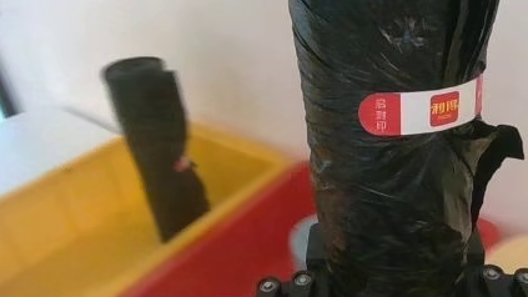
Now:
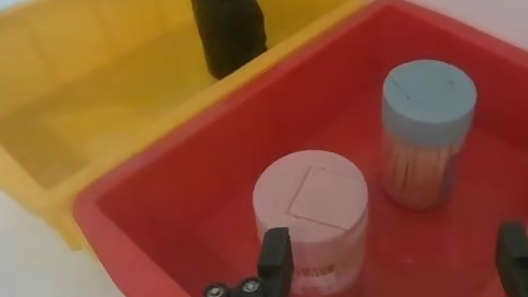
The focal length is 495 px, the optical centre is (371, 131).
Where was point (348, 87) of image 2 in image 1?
[278, 240]
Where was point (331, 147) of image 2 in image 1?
hidden
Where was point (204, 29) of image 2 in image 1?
[152, 203]
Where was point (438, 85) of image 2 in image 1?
hidden
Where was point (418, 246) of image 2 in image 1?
out of view
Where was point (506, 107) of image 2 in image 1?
hidden
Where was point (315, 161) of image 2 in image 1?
out of view
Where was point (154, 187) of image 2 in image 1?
out of view
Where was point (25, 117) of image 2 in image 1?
out of view
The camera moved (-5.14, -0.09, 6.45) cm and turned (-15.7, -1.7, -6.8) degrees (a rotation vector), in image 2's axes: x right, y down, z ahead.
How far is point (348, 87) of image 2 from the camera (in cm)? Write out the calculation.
Match in image 1: (278, 240)
Lens distortion: small
With the camera's turn undone = (278, 240) rotated by (15.7, 1.7, 6.8) degrees = (291, 92)
Shift in x = 291 - 348 = -57 px
Pixels from centre = 291 - 371 = -80 px
Depth = (focal length × move right - pixels from centre × move ahead) / shift = (495 × (-5.14) - (-80) × 6.45) / (-57) = (-2544.3 - (-516)) / (-57) = -2028.3 / (-57) = 35.6 cm
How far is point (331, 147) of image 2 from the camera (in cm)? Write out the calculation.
Match in image 1: hidden, so can't triangulate
Depth by eye ≈ 34.0 cm
